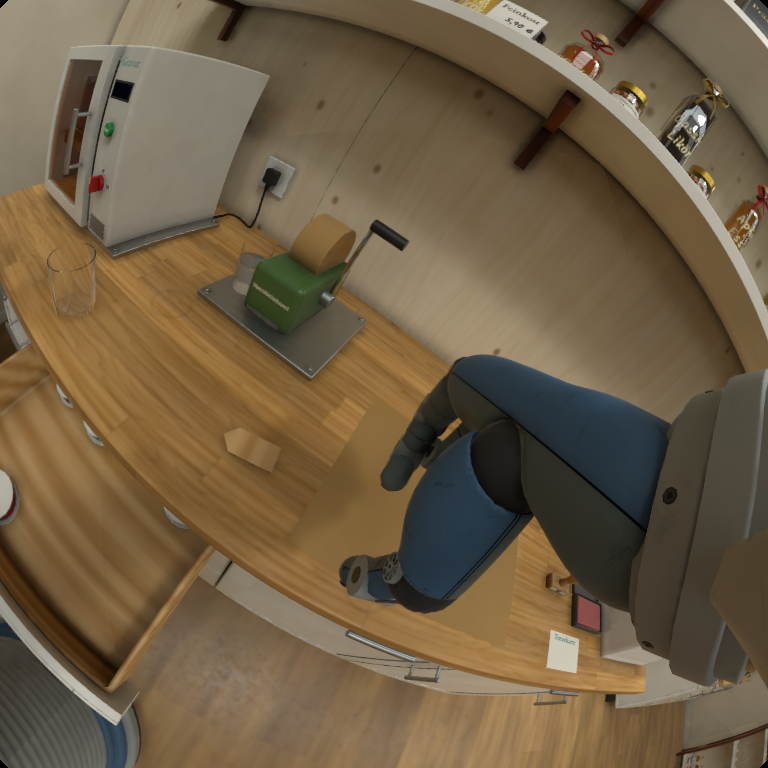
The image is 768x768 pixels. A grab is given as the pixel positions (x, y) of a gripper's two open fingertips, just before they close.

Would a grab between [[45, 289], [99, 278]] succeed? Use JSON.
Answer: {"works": true}

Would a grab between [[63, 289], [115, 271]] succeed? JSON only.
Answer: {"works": false, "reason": "finger_hits_object"}

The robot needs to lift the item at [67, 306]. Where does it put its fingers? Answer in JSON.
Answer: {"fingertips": [[46, 292], [98, 281]]}

